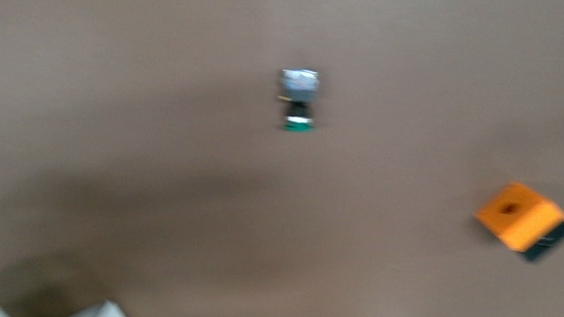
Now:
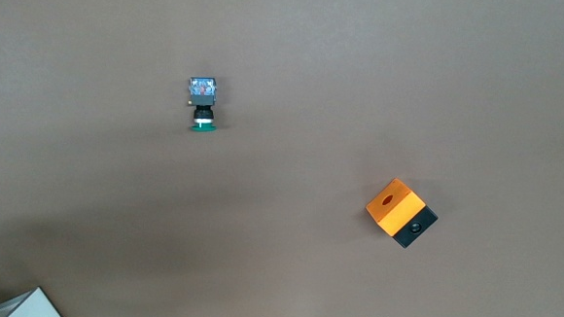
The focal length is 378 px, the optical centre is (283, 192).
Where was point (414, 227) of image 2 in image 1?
[547, 241]
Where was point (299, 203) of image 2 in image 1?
[399, 210]
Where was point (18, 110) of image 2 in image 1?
[91, 109]
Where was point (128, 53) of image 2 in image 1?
[214, 42]
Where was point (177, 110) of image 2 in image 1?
[268, 106]
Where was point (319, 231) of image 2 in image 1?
[420, 241]
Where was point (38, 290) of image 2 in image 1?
[108, 303]
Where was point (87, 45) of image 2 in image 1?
[167, 33]
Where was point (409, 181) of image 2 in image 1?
[533, 185]
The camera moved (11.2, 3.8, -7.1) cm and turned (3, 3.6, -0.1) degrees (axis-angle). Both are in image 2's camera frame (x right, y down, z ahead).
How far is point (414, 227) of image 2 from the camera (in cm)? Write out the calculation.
Same point in image 1: (547, 241)
Lens distortion: small
Without the rotation = (547, 241) rotated by (-3, -3.6, 0.1) degrees = (515, 259)
Parallax in x = 515 - 414 = 101 px
Pixels from centre = 515 - 283 = 232 px
Depth = (focal length × move right - pixels from centre × move ahead) / parallax = (378 × 11.2 - 232 × (-7.1)) / 101 = (4233.6 - (-1647.2)) / 101 = 5880.8 / 101 = 58.2 cm
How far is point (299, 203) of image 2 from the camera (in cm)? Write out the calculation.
Same point in image 1: (399, 210)
Lens distortion: small
Without the rotation = (399, 210) rotated by (-3, -3.6, 0.1) degrees = (374, 230)
Parallax in x = 374 - 299 = 75 px
Pixels from centre = 374 - 283 = 91 px
Depth = (focal length × move right - pixels from centre × move ahead) / parallax = (378 × 11.2 - 91 × (-7.1)) / 75 = (4233.6 - (-646.1)) / 75 = 4879.7 / 75 = 65.1 cm
